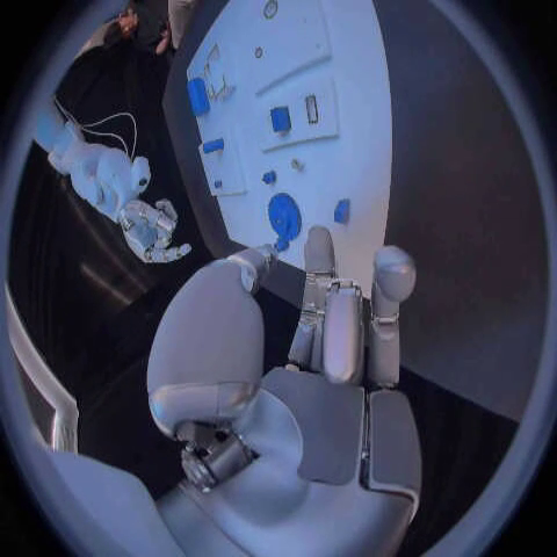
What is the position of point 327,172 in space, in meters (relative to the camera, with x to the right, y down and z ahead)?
(0.054, -0.099, 0.161)

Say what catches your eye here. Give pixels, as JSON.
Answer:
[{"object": "board", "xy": [348, 105]}]

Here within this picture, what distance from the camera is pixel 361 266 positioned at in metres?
0.19

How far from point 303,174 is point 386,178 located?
102 mm

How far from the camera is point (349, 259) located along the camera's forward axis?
19.9 cm

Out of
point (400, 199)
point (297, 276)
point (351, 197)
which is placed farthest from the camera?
point (297, 276)

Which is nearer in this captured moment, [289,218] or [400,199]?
[400,199]

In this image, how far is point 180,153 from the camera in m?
0.44

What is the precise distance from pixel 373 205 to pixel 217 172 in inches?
12.06

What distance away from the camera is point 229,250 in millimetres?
491

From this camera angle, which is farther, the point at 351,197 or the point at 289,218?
the point at 289,218

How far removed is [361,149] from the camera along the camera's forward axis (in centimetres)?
12.3

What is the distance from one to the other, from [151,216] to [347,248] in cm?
33.5

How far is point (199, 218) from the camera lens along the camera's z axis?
0.58 metres

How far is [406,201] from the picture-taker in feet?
0.38

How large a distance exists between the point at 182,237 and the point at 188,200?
137mm

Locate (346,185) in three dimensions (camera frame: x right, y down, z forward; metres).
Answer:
(0.073, -0.083, 0.154)

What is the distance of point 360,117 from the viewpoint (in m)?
0.11
